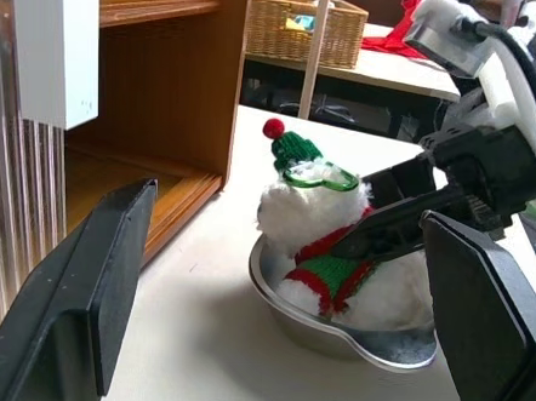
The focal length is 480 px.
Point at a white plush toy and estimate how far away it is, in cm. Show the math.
Pixel: (317, 199)
Endpoints: (288, 302), (369, 197)
Size in pixels = √((369 − 288)² + (302 − 197)²) = 133 px
Actual size ≈ 7.4 cm
Distance from the camera = focal length × actual size / size in pixels = 480 × 7.4 / 133 = 26.7 cm
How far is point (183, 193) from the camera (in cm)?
38.8
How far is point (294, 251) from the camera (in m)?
0.283
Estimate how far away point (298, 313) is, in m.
0.249
